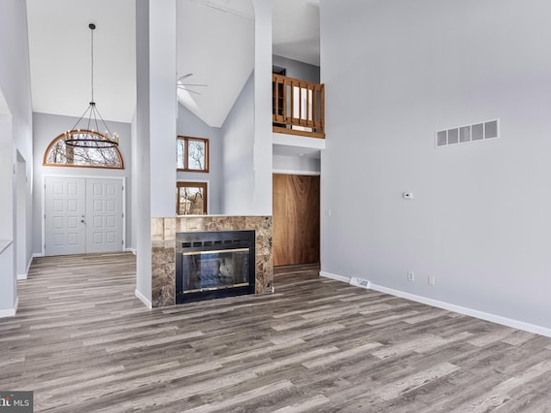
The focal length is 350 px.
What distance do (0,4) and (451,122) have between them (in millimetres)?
4982

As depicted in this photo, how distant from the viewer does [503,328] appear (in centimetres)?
383

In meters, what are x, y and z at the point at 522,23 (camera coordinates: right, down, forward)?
(2.67, -1.98, 3.79)

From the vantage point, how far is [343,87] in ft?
20.1

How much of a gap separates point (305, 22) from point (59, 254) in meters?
8.43

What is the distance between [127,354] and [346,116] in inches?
191

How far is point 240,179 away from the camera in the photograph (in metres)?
5.51

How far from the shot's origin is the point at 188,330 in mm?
3778

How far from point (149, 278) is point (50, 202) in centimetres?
645

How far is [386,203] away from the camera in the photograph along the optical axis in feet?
17.6

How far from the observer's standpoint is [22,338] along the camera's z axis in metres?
3.53

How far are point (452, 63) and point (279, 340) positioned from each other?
3.97m

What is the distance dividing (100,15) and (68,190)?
16.3 feet

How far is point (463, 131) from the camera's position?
14.2 ft

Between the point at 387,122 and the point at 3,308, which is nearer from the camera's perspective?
the point at 3,308

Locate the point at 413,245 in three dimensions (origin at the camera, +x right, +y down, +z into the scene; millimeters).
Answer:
(1953, 555, 4959)

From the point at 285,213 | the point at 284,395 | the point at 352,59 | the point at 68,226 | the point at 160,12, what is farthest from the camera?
the point at 68,226

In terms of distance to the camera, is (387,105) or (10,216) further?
(387,105)

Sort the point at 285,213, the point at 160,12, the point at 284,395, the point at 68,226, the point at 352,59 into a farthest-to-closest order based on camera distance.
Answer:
the point at 68,226 > the point at 285,213 > the point at 352,59 > the point at 160,12 > the point at 284,395

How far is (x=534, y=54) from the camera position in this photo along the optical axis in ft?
12.2

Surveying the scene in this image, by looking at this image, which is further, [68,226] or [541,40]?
[68,226]

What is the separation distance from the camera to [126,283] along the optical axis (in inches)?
238

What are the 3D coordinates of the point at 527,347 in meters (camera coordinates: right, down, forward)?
(2.38, 1.33, 3.31)
